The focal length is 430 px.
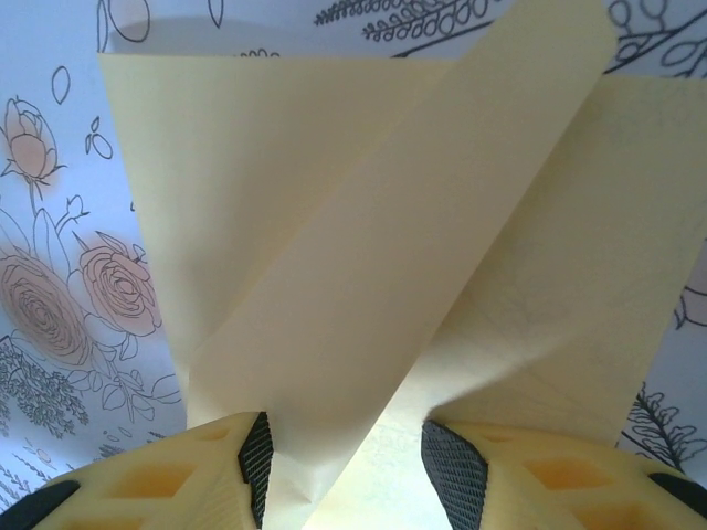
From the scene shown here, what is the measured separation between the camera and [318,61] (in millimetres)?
65

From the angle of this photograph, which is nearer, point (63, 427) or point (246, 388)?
point (246, 388)

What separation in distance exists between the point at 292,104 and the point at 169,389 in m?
0.090

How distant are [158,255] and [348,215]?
0.171ft

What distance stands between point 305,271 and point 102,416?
113 mm

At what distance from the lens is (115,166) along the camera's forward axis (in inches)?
3.58

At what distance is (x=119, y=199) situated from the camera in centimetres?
9.5

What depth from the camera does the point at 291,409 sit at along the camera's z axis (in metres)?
0.093

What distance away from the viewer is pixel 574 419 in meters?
0.075

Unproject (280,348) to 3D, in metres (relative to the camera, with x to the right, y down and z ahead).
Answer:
(-0.015, 0.017, 0.087)

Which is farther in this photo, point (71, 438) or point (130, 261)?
point (71, 438)

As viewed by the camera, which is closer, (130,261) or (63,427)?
(130,261)

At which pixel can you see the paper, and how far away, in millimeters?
[365,254], 72 millimeters

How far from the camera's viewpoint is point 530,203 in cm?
6.2

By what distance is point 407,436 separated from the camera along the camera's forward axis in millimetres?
92

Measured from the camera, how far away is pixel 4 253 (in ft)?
0.405

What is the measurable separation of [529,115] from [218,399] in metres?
0.087

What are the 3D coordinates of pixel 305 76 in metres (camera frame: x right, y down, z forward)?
(-0.008, -0.029, 0.067)
